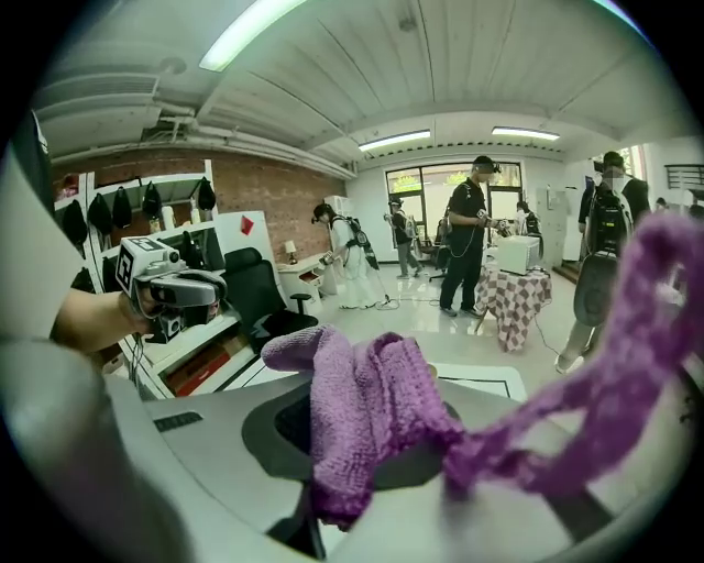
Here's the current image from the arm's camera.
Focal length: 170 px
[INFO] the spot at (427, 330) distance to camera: 1830 millimeters.
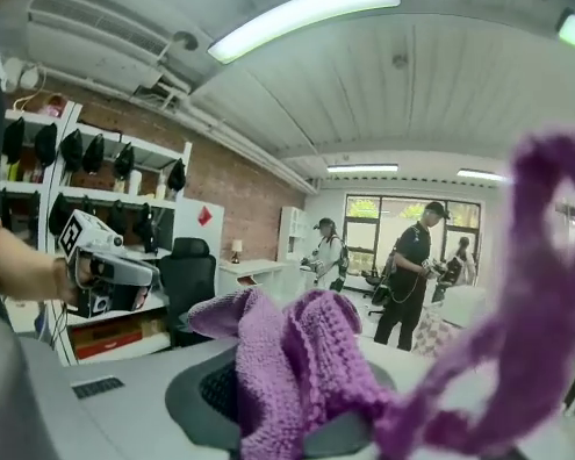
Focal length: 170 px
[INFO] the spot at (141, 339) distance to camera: 1247 millimeters.
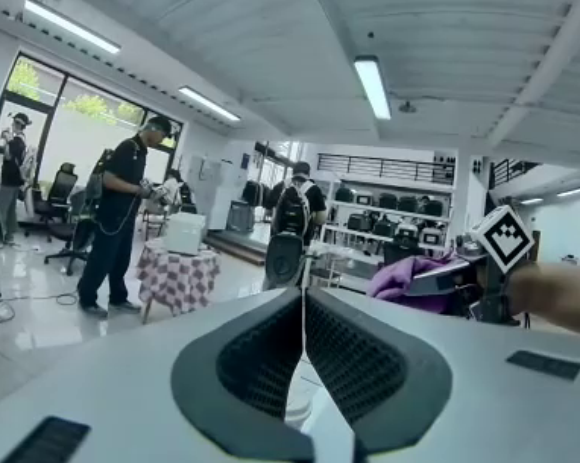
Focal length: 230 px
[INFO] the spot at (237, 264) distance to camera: 4238 millimeters.
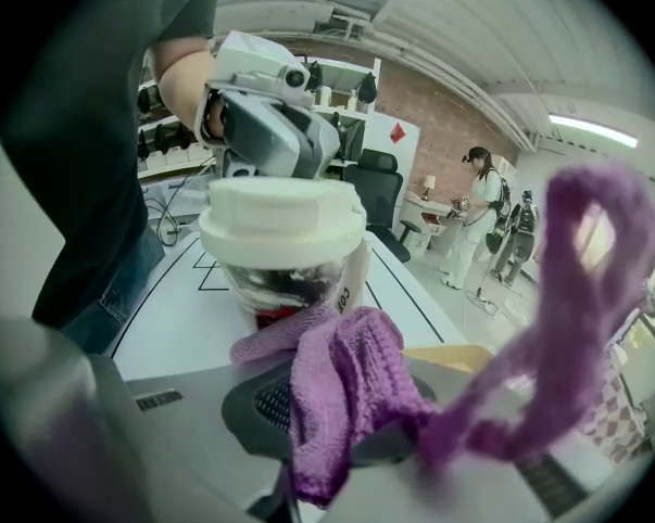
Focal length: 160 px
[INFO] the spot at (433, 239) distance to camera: 2572 millimeters.
